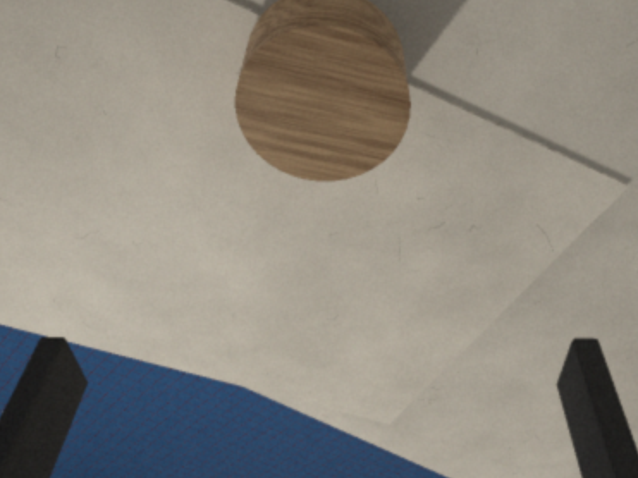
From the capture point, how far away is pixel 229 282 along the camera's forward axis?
0.300 metres

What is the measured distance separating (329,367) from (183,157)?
15.3 centimetres

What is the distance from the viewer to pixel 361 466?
2.193 meters

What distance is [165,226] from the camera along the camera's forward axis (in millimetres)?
276

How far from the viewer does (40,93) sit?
234 millimetres

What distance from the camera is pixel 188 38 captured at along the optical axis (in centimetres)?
21.7

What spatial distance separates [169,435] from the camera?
2069 mm

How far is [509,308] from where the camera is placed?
0.310m

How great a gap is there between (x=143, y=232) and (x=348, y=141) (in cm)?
11.8

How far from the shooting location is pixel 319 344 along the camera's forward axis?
331 millimetres

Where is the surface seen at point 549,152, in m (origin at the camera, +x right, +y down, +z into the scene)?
(0.093, -0.035, 0.242)

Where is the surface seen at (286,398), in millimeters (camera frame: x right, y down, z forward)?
(-19, 97, 370)

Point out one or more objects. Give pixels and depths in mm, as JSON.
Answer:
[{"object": "cylinder", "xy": [324, 86], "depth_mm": 194}]
